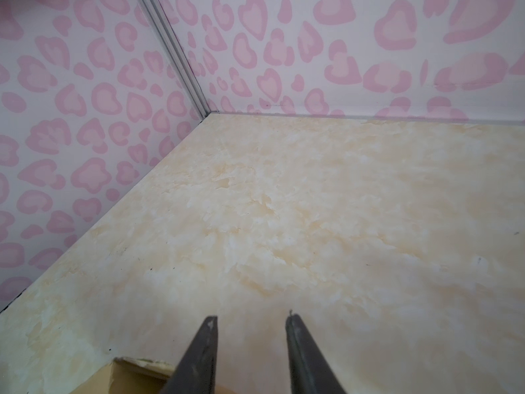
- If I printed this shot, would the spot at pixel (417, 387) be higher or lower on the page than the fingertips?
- lower
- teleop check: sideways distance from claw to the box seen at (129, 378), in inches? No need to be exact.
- 3 in to the left
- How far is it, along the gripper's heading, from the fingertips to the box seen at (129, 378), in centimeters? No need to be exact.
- about 1 cm
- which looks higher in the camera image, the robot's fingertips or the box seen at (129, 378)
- the robot's fingertips
